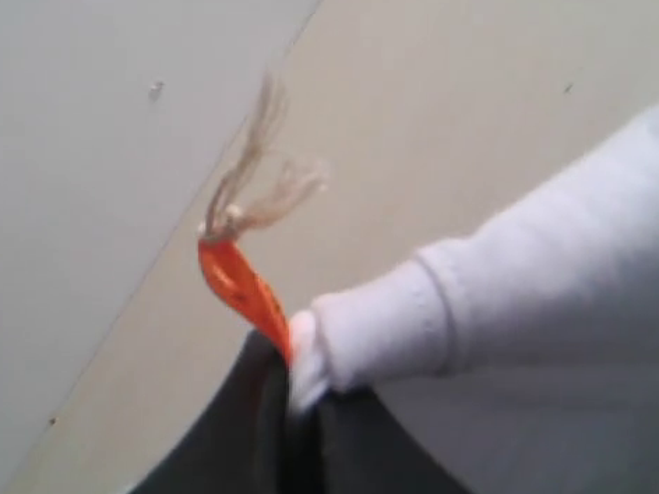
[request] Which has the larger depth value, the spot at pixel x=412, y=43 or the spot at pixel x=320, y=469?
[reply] The spot at pixel x=412, y=43.
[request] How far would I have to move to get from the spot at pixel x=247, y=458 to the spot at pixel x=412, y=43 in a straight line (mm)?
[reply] 676 millimeters.
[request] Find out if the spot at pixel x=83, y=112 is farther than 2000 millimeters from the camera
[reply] Nope.
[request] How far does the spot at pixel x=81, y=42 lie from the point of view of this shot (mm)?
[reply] 678 millimeters.
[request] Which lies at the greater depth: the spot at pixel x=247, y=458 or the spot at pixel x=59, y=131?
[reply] The spot at pixel x=59, y=131.
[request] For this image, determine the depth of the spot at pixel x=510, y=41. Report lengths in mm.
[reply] 627 millimeters.
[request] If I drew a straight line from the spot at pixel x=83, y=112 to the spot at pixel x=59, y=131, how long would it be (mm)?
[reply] 32 millimeters.
